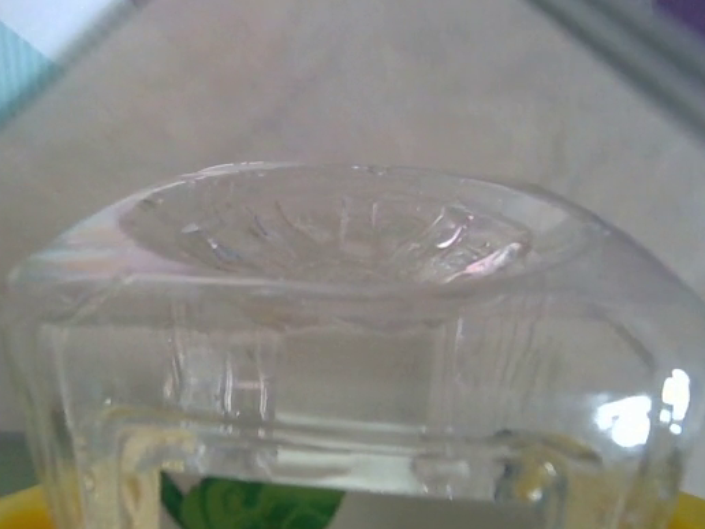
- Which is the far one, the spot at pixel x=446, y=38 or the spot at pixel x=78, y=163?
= spot at pixel x=78, y=163
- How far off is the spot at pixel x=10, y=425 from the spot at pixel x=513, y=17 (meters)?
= 0.434
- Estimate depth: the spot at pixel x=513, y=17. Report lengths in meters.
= 0.337
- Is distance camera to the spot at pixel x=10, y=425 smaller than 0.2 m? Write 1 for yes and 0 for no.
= 0
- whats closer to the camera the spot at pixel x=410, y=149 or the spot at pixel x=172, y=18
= spot at pixel x=410, y=149
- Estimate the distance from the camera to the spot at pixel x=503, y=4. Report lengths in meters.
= 0.342
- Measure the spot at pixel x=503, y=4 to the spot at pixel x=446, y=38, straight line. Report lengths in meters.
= 0.040
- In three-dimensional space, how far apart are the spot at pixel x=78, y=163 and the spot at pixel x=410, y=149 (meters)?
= 0.265
